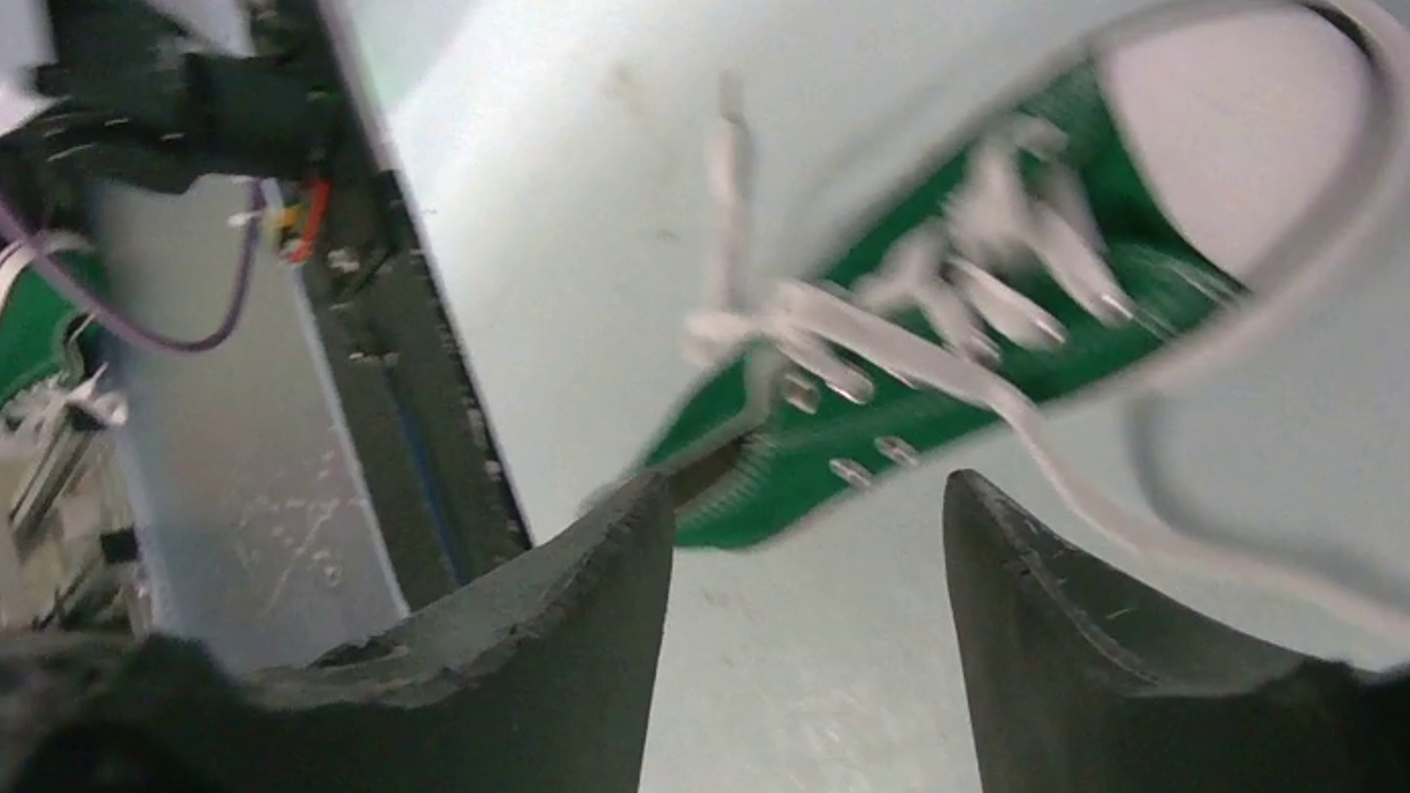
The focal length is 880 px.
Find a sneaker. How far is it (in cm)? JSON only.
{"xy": [1121, 225], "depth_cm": 21.2}
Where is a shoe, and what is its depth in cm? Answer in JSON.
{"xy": [17, 378], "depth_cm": 73.8}
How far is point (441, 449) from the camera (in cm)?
46.5
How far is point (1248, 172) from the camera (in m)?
0.197
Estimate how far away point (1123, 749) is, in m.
0.064
